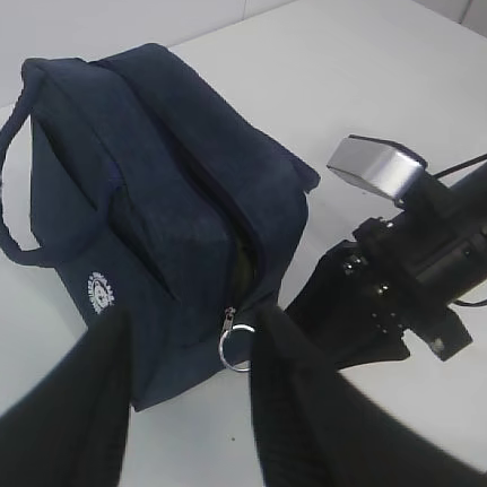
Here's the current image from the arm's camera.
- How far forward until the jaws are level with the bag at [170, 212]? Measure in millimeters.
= 179
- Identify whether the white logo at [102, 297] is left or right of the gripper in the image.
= left
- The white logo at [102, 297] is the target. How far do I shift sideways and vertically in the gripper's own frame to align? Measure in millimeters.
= 55 left and 114 down
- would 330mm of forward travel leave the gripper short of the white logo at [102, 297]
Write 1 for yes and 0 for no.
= 0
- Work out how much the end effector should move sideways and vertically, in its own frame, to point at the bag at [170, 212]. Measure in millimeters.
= 10 left and 40 down
